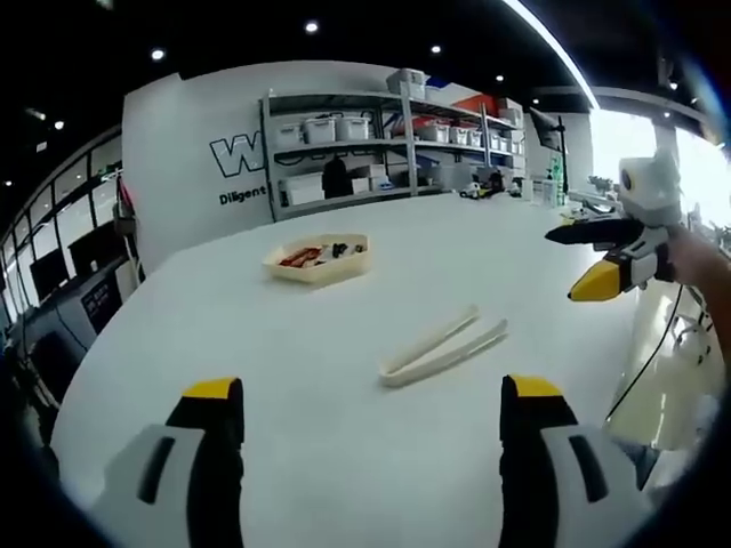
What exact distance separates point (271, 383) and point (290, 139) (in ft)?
7.142

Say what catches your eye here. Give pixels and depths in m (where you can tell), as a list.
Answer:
- white table [344,433]: 0.148 m
- cable [651,357]
- shallow cream container [318,257]: 0.444 m

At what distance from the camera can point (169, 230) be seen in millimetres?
1768

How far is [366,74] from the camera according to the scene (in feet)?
7.569

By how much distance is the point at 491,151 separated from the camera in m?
2.881

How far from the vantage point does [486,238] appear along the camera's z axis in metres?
0.526

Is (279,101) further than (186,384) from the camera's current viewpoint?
Yes

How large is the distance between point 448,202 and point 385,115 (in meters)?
2.346

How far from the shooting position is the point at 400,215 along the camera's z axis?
837 millimetres

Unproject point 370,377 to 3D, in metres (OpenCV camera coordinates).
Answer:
(0.000, 0.090, 0.199)

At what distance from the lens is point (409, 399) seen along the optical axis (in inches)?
6.79

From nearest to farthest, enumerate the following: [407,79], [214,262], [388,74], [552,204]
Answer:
[214,262] → [552,204] → [407,79] → [388,74]

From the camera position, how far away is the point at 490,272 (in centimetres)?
36.0

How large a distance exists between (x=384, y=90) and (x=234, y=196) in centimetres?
230.8

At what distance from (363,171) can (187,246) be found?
2.081m

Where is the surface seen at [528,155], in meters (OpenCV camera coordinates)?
(3.270, -2.473, 3.772)

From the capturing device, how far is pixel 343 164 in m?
2.327
